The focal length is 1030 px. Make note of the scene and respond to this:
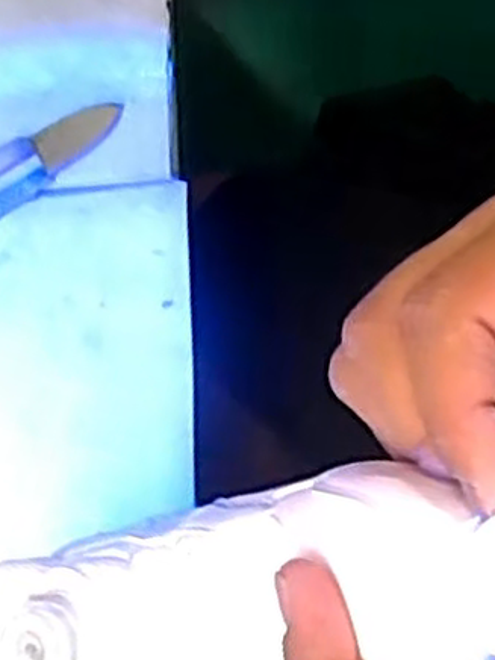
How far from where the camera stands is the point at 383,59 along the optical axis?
4.635 feet

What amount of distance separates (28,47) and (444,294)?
0.30m

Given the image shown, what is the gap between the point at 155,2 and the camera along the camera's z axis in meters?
0.47

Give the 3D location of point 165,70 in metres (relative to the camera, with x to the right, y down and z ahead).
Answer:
(-0.037, -0.118, 0.461)

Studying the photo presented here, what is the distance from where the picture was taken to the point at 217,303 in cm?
66.5

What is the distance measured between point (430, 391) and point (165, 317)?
0.22 meters

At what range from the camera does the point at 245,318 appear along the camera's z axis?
2.187 feet

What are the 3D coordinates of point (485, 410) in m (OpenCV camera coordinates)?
(0.051, 0.017, 0.222)

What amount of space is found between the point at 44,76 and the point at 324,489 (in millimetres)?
268

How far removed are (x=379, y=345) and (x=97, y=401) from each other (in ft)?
0.69

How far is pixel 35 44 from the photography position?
462 mm

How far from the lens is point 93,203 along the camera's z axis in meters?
0.45

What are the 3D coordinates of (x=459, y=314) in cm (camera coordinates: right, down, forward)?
(4.6, -0.4, 22.3)

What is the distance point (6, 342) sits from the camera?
43.8cm

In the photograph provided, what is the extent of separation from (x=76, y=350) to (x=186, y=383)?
4.9cm

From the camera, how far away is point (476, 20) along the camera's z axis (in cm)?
142.7

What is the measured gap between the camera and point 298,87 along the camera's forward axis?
1394mm
